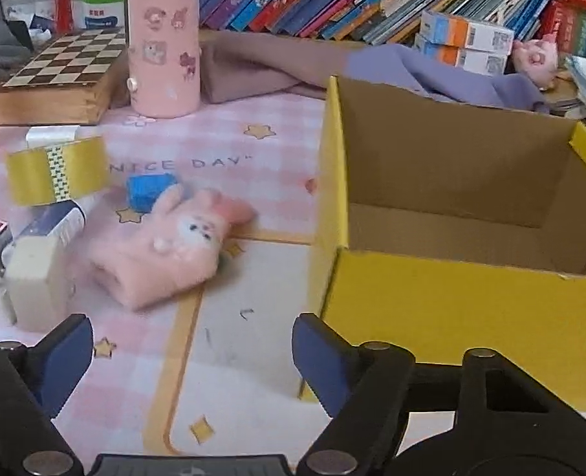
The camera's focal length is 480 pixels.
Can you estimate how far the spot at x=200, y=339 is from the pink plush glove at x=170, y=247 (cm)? 7.0 cm
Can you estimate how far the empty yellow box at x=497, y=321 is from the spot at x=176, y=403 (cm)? 18.2 cm
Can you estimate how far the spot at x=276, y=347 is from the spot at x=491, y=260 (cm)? 21.8 cm
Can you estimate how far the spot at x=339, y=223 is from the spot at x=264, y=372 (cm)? 12.2 cm
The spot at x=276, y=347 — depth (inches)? 12.2 in from the camera.
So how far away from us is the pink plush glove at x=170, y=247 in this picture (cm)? About 33.1 cm.
